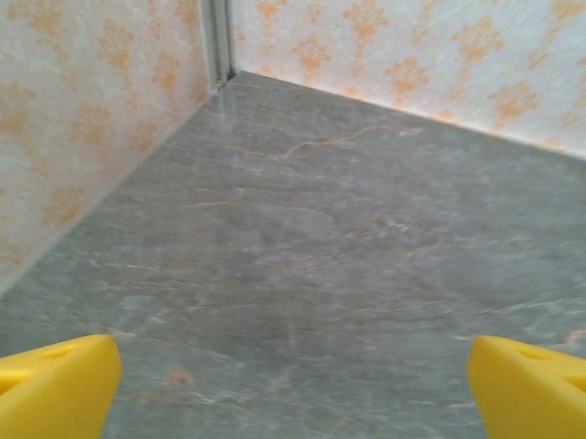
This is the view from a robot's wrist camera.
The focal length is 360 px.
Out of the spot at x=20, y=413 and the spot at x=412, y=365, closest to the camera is the spot at x=20, y=413.
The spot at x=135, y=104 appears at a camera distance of 45.3 cm.
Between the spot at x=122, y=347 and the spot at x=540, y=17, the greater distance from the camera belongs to the spot at x=540, y=17.
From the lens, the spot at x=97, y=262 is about 32.3 cm away.
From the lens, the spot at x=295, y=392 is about 25.8 cm away.
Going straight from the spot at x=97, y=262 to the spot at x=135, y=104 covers 22.8 cm.
